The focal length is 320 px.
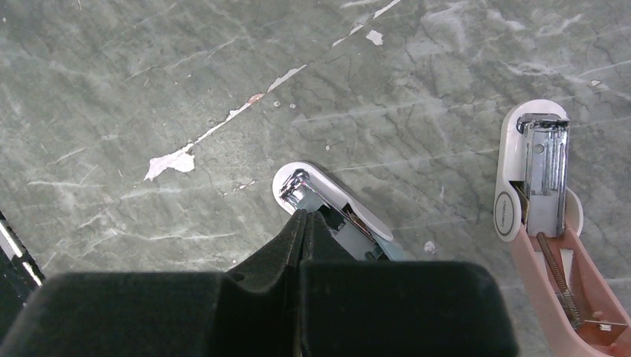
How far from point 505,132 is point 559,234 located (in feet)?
0.168

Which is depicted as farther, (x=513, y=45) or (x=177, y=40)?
(x=177, y=40)

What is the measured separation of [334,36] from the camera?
6.48 inches

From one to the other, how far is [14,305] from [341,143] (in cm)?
24.5

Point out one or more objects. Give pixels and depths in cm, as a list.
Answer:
- pink mini stapler (547,223): 14.2 cm
- marble table (149,89): 18.3 cm
- blue-grey mini stapler (338,212): 16.0 cm

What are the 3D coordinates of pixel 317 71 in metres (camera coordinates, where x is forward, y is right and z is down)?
(0.168, -0.002, -0.055)

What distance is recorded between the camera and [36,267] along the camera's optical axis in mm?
211

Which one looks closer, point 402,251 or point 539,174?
point 539,174

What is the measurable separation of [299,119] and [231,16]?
66 mm

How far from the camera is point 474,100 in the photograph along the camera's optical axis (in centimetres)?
15.9

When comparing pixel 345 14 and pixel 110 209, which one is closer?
pixel 345 14

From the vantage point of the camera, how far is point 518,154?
15.0cm

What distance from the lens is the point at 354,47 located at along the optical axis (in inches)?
6.45

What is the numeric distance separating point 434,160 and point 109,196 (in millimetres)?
191

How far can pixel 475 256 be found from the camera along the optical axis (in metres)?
0.170

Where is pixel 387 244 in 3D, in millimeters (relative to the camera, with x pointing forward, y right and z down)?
(147, 30, 31)

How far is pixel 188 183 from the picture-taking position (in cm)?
18.7

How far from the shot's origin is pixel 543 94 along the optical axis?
0.154 meters
